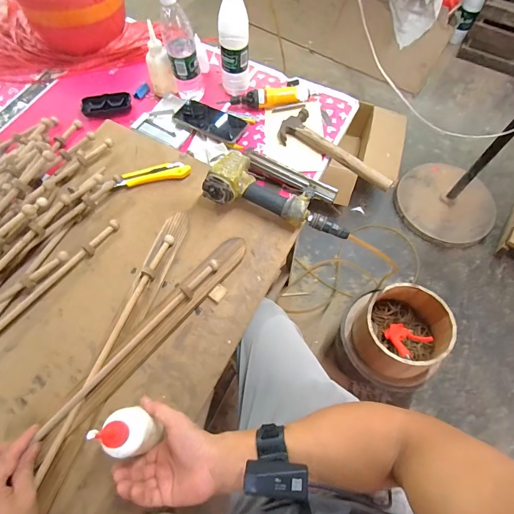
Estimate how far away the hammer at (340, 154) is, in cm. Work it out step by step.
Opposite edges: (291, 116), (383, 191)
Physical span across the line of sight ≈ 25.3 cm
Apparent span = sqrt((383 - 291)^2 + (191 - 116)^2) = 119 px
Focal length ≈ 330 px
Distance from the camera = focal length * physical span / apparent span = 330 * 25.3 / 119 = 70.2 cm
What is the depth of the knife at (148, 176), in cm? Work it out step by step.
Opposite edges: (115, 184), (191, 171)
Physical span across the line of sight ≈ 15.5 cm
Apparent span = sqrt((191 - 115)^2 + (184 - 171)^2) = 77 px
Distance from the camera = focal length * physical span / apparent span = 330 * 15.5 / 77 = 66.4 cm
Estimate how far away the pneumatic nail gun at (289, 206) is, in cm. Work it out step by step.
Opposite edges: (202, 189), (349, 231)
Physical span across the line of sight ≈ 29.4 cm
Apparent span = sqrt((349 - 202)^2 + (231 - 189)^2) = 153 px
Distance from the camera = focal length * physical span / apparent span = 330 * 29.4 / 153 = 63.4 cm
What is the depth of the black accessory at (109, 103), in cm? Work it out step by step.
Opposite edges: (81, 108), (131, 103)
Physical span across the line of sight ≈ 11.6 cm
Apparent span = sqrt((131 - 81)^2 + (108 - 103)^2) = 50 px
Distance from the camera = focal length * physical span / apparent span = 330 * 11.6 / 50 = 76.6 cm
